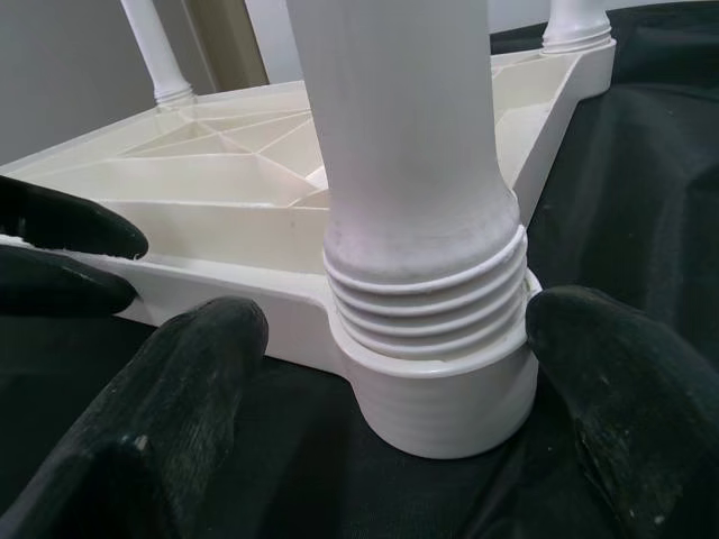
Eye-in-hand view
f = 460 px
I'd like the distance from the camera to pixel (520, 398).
10.4 centimeters
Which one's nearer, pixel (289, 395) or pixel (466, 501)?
pixel (466, 501)
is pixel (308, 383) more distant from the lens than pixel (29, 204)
nope
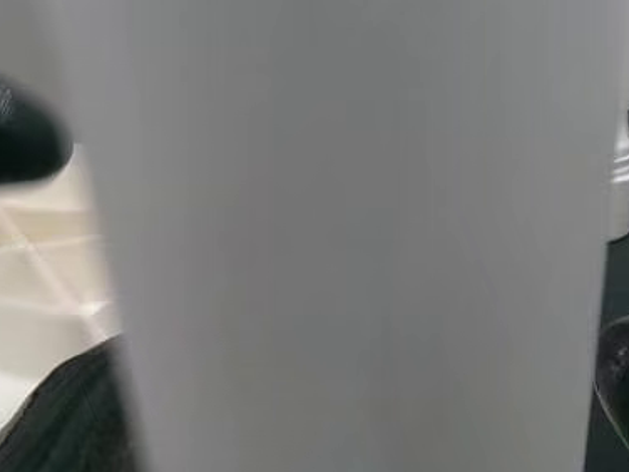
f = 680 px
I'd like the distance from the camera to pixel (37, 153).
13.2 centimeters
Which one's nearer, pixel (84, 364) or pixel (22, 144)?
pixel (84, 364)
